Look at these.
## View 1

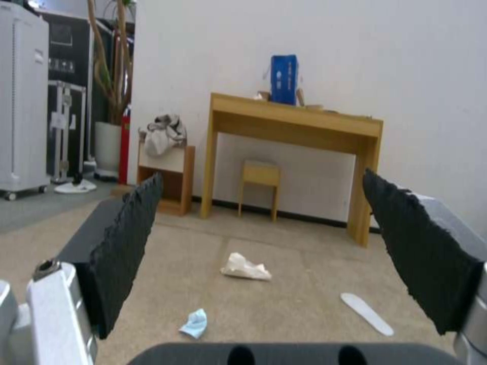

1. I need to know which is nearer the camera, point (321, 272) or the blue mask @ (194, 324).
the blue mask @ (194, 324)
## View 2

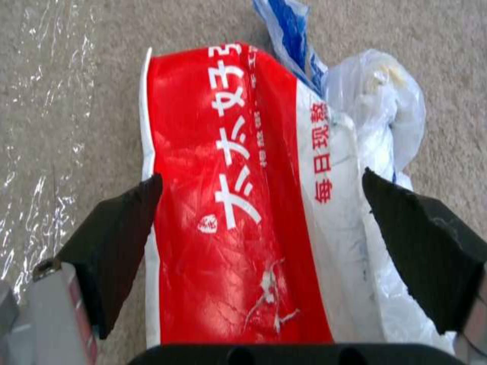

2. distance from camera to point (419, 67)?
about 22 cm
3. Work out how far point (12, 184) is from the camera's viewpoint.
about 13 cm
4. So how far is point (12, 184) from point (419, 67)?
about 30 cm
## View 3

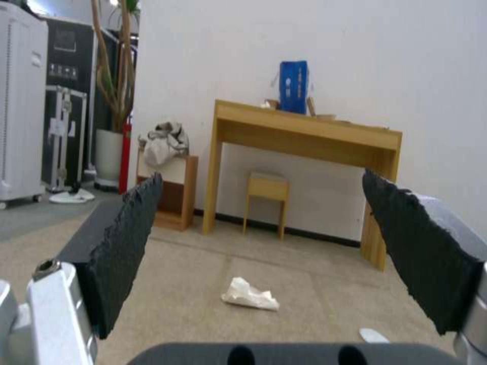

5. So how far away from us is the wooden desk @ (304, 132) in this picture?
about 188 cm
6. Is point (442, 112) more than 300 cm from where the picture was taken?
no
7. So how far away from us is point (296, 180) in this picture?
about 231 cm
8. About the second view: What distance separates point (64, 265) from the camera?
about 7 cm
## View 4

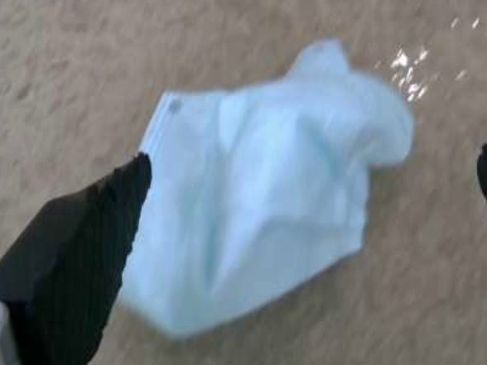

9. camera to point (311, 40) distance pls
about 20 cm
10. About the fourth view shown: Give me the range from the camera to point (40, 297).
about 8 cm
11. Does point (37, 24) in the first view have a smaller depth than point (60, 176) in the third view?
yes
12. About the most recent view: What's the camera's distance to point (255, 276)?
about 14 cm
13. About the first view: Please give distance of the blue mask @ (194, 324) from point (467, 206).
about 277 cm
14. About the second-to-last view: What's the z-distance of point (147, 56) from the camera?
about 237 cm
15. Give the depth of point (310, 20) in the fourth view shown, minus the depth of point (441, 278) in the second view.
12 cm
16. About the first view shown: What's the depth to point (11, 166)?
about 179 cm
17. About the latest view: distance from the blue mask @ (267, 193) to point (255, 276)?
about 2 cm
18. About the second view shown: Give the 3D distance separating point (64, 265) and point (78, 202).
about 8 cm
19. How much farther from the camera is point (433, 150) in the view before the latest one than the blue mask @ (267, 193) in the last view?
203 cm
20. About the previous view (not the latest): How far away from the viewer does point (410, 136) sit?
about 218 cm
